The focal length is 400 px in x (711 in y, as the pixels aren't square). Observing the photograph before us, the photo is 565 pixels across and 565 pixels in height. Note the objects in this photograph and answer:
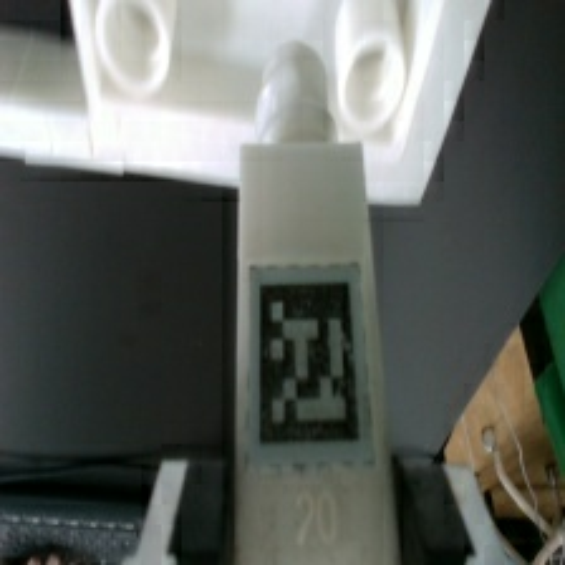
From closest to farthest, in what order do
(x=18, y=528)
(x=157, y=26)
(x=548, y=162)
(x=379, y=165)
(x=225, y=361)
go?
(x=157, y=26) → (x=379, y=165) → (x=548, y=162) → (x=225, y=361) → (x=18, y=528)

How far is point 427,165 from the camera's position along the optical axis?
0.225m

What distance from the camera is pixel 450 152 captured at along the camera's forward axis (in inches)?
10.19

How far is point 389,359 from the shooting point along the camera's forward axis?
37.4 cm

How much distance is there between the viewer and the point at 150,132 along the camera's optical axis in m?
0.210

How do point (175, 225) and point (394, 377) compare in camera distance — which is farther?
point (394, 377)

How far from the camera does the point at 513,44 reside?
0.224m

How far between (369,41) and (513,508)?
2.675m

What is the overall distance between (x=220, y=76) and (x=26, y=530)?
0.438 metres

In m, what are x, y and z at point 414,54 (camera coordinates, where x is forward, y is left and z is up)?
(0.193, -0.062, 0.061)

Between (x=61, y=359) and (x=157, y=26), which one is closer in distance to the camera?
(x=157, y=26)

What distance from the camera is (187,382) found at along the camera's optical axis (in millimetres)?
381

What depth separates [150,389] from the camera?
385 millimetres

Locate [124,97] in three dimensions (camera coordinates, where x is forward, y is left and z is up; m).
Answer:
(0.201, 0.081, 0.051)

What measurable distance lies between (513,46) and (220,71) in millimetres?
164

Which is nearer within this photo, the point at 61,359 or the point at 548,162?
the point at 548,162

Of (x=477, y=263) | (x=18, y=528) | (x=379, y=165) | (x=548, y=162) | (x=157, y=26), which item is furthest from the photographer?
(x=18, y=528)

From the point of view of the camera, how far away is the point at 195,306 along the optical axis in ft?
1.071

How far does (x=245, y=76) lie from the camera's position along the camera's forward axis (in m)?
0.220

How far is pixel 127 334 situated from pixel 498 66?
29.6 cm

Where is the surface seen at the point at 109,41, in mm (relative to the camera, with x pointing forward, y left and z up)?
(183, 81, 61)

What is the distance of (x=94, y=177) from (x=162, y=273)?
65 millimetres

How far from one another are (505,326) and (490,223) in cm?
9.2
